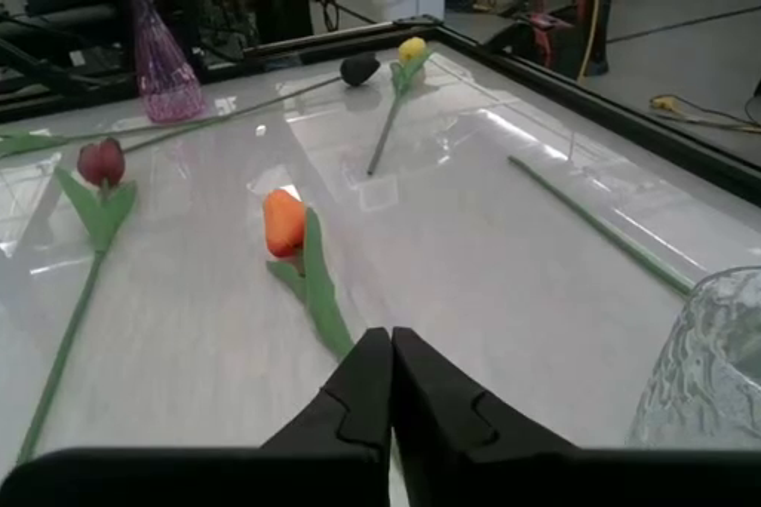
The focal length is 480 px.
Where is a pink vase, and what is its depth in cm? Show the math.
Location: (169, 88)
Edge pixels: (135, 65), (183, 53)
Apparent size = sqrt((183 - 135)**2 + (65 - 53)**2) = 49 px
Actual size ~ 5.6 cm
Distance from the camera = focal length * actual size / apparent size = 480 * 5.6 / 49 = 54.9 cm
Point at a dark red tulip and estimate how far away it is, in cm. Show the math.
Location: (100, 165)
Edge pixels: (77, 163), (123, 163)
Apparent size = 123 - 77 = 46 px
Actual size ~ 3.9 cm
Distance from the camera = focal length * actual size / apparent size = 480 * 3.9 / 46 = 40.7 cm
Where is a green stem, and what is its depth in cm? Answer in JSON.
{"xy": [51, 386], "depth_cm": 25.2}
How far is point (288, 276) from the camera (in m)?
0.300
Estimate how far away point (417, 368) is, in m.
0.082
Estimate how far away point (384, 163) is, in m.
0.406
